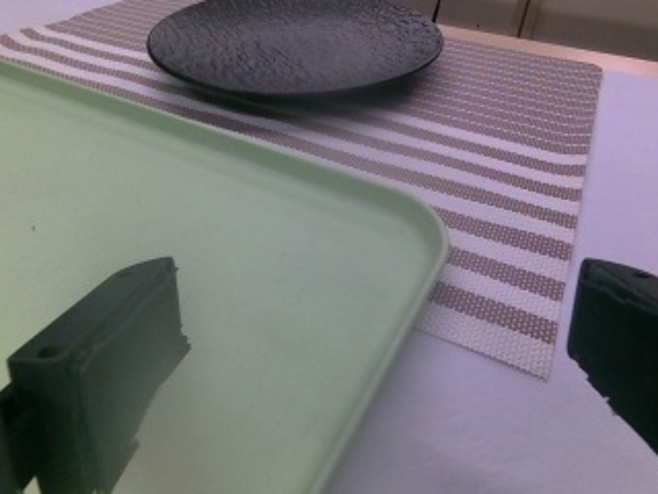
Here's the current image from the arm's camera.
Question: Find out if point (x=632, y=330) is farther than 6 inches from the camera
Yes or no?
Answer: No.

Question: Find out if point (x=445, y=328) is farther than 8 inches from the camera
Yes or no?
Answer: No.

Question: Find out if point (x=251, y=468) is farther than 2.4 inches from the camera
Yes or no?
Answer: Yes.

